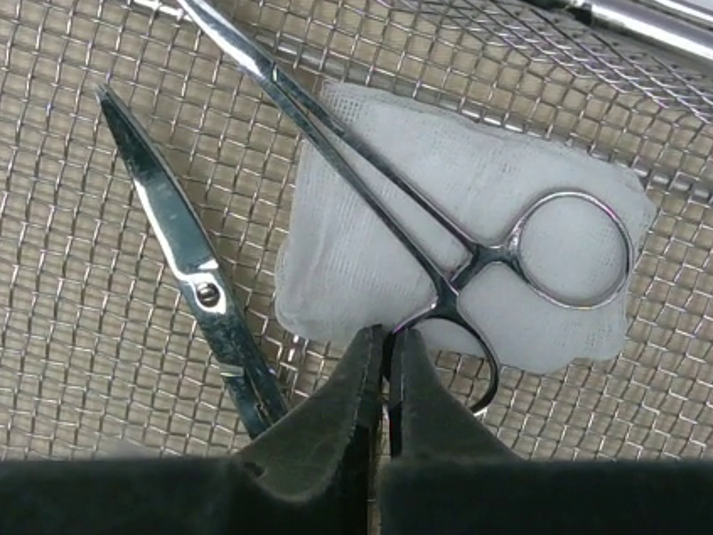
Taking depth into account, the spot at (540, 181) and the spot at (257, 291) are 6.8 cm apart.
Between the spot at (479, 215) and the spot at (19, 9), the distance is 10.3 cm.
Given the spot at (34, 355) and the spot at (479, 215), the farther one from the lens is the spot at (34, 355).
The straight-line distance between the spot at (34, 355) and the spot at (17, 152) is 4.7 cm.
The picture puts the spot at (257, 291) at a depth of 15.3 cm.
The camera's distance to the spot at (19, 9) comes out to 14.0 cm.
The spot at (540, 181) sits 13.6 cm from the camera.
The depth of the spot at (53, 100) is 14.4 cm.
